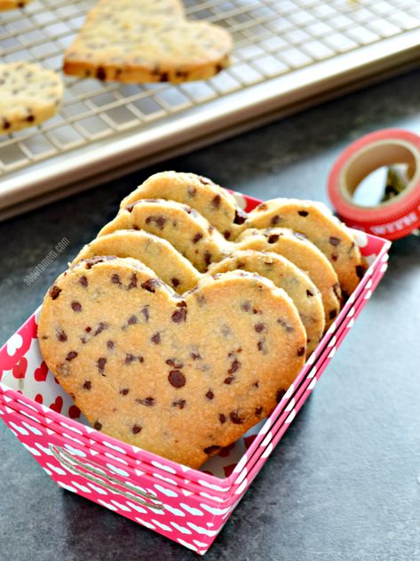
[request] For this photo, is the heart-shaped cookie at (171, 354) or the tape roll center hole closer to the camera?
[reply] the heart-shaped cookie
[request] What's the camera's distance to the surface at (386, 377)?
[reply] 0.404 m
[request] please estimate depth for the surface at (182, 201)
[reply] 0.361 m
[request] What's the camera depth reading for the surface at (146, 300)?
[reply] 0.332 m
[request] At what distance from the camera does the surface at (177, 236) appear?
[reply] 0.351 m
